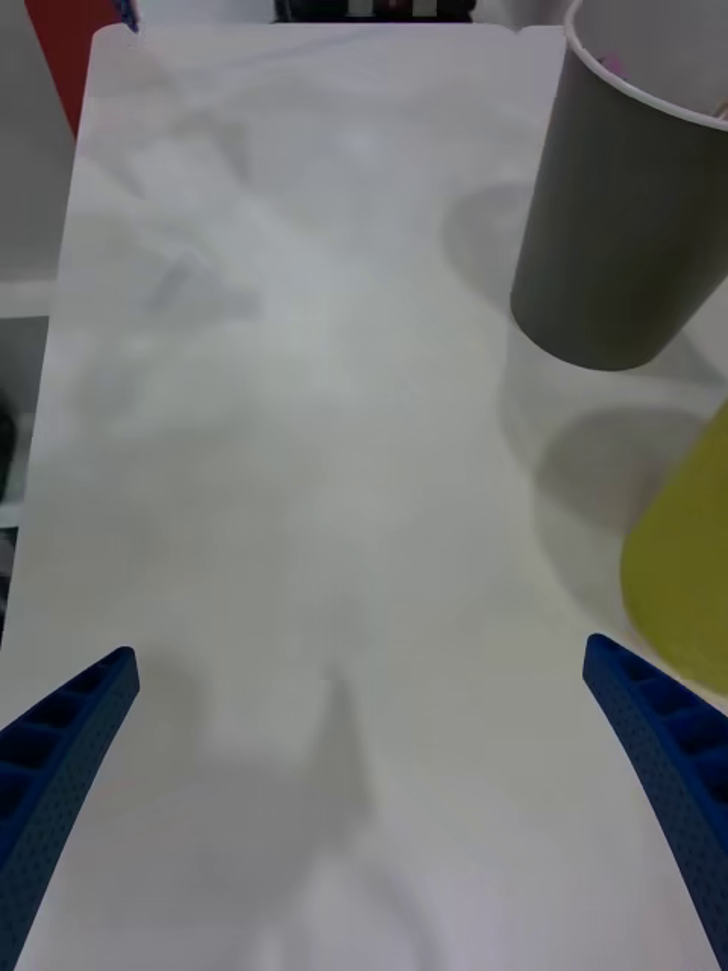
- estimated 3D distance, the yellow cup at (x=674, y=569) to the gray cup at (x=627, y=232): 0.235 m
